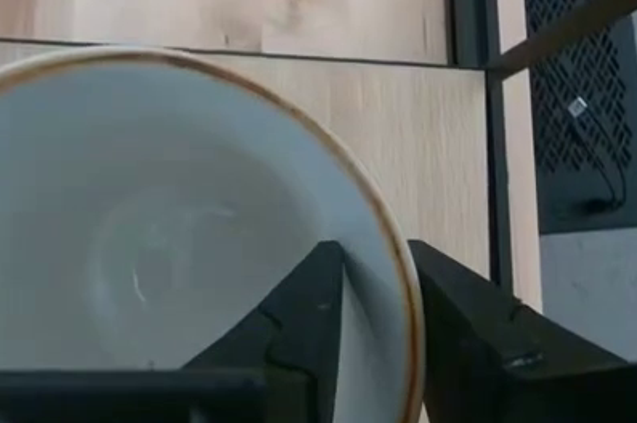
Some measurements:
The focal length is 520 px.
Measure the sideways offset of the white mug from the jaws. Use meters. Tell me briefly.
Answer:
Roughly 0.07 meters to the left.
Is the white mug still farther away than 0.0077 meters along the line the tool tip is pointing? True or false?
Answer:
True.
